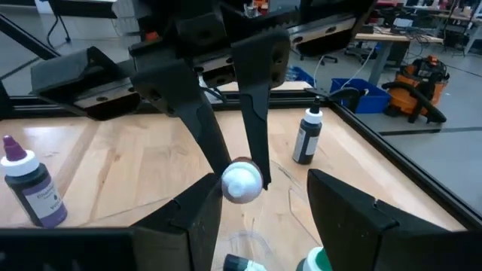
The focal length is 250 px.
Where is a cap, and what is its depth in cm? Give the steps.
Position in the image: (241, 181)
Edges: (225, 197), (257, 166)
Size in pixels = sqrt((257 - 225)**2 + (197 - 166)**2) = 45 px
True size ~ 2.0 cm
Distance = focal length * true size / size in pixels = 250 * 2.0 / 45 = 11.1 cm
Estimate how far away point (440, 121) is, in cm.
228.5
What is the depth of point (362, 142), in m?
0.495
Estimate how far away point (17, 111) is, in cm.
47.8
